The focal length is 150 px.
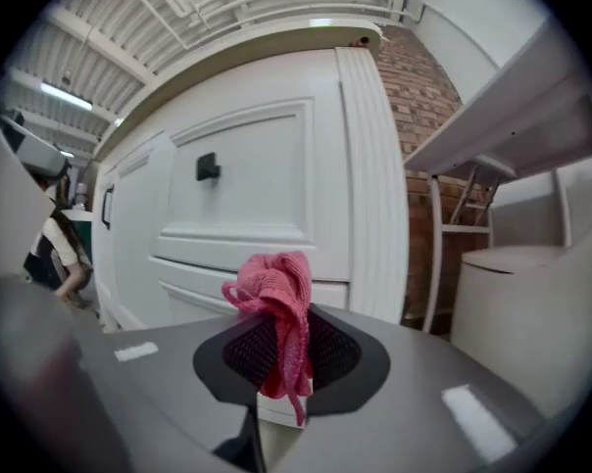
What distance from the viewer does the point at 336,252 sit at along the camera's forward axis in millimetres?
129

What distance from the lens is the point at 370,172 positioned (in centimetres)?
12.1

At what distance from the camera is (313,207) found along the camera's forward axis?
0.442ft

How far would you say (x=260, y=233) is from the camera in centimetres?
14.7

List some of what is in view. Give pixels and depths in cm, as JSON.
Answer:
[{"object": "pink cloth", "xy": [275, 308], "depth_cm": 8.8}]

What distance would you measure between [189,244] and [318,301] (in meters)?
0.17

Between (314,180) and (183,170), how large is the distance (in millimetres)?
188

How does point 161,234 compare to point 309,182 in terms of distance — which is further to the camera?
point 161,234

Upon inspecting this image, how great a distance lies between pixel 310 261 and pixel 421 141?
847 mm

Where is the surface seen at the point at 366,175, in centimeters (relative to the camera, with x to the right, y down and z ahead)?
(6.4, -5.5, 12.1)

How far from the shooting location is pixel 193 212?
0.17 m

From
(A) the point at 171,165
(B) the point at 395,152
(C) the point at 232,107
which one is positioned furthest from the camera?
(A) the point at 171,165

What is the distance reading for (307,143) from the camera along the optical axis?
135mm

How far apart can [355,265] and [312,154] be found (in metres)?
0.11

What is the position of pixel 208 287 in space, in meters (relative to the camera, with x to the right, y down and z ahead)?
(-0.108, 0.063, 0.162)

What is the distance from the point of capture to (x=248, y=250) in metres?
0.15

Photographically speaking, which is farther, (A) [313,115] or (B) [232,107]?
(B) [232,107]

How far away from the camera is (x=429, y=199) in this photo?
1.687 ft
